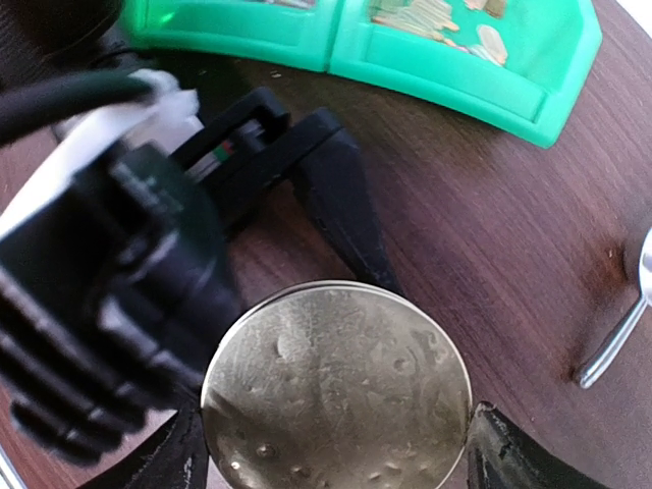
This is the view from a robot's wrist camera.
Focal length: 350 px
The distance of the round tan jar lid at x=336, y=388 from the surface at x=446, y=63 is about 14 cm.
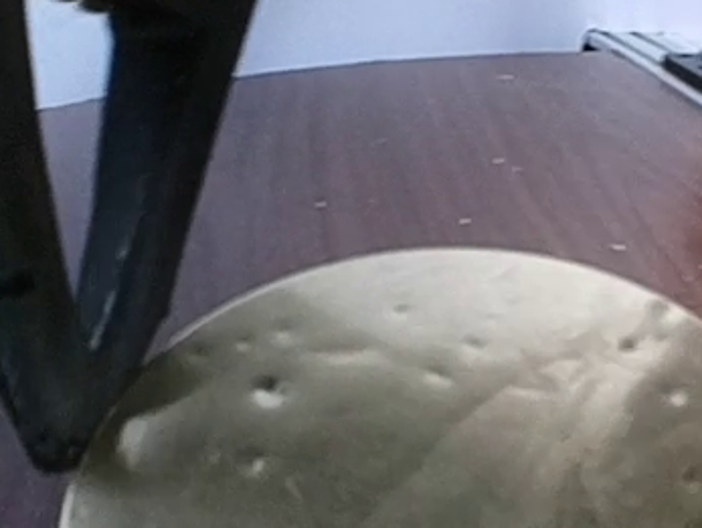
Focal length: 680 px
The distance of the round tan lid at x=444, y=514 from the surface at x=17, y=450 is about 15 cm.
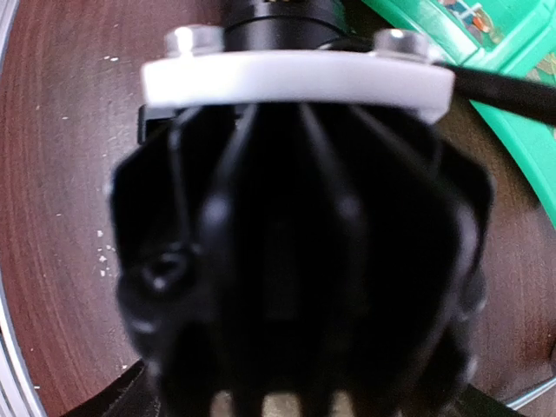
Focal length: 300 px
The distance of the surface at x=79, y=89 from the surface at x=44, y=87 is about 4 cm.
